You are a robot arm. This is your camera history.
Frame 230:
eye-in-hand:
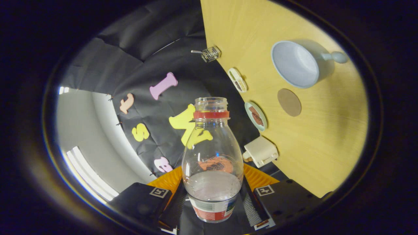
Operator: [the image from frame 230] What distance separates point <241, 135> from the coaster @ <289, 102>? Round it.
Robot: roughly 0.60m
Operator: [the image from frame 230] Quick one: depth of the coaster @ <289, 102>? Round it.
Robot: 0.24m.
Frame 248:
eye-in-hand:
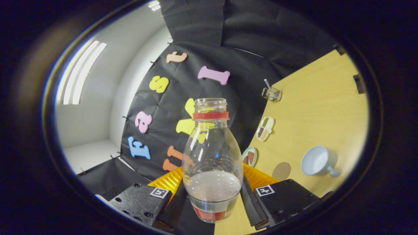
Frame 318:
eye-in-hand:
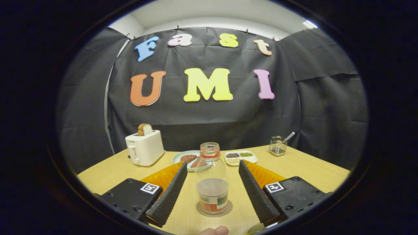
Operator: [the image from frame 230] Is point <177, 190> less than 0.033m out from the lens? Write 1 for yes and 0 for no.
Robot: 0
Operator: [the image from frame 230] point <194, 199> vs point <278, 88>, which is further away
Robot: Point <278, 88> sits farther back.
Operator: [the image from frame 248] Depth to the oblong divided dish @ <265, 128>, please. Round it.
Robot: I'd say 0.60m.
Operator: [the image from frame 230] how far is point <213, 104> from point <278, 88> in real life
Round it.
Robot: They're about 0.28m apart.
